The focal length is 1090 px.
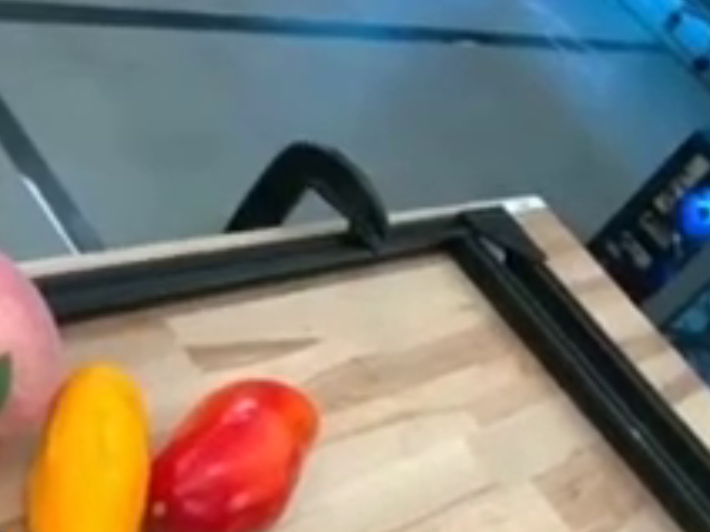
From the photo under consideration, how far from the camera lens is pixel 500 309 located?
0.833 metres

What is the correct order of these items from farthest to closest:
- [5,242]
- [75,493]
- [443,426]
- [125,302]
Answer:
1. [5,242]
2. [443,426]
3. [125,302]
4. [75,493]

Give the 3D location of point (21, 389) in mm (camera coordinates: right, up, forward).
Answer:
(-138, -51, 436)

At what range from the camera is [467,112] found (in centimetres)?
350.2

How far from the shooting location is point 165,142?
2435mm

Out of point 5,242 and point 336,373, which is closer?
point 336,373

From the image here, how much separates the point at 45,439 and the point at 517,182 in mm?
2982

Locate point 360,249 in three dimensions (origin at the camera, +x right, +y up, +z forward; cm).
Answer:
(0.2, 1.0, 75.7)

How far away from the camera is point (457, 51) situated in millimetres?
3821

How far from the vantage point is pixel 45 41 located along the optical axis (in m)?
2.456

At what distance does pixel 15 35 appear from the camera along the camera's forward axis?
7.900 ft

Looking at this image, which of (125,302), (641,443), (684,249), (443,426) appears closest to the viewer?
(125,302)

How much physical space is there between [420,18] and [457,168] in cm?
87.4

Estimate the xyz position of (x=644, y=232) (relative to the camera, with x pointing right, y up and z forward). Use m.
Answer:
(0.742, 0.079, 2.903)

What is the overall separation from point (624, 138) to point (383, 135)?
55.90 inches

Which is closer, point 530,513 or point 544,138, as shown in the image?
point 530,513

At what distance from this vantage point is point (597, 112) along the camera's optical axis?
4202 millimetres

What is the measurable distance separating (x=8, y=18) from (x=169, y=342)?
2.044m

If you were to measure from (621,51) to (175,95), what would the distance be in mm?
2835

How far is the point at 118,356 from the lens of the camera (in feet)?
1.865

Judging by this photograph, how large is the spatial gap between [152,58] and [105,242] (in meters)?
0.745

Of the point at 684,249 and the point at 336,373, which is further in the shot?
the point at 684,249

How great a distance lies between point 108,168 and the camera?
88.17 inches
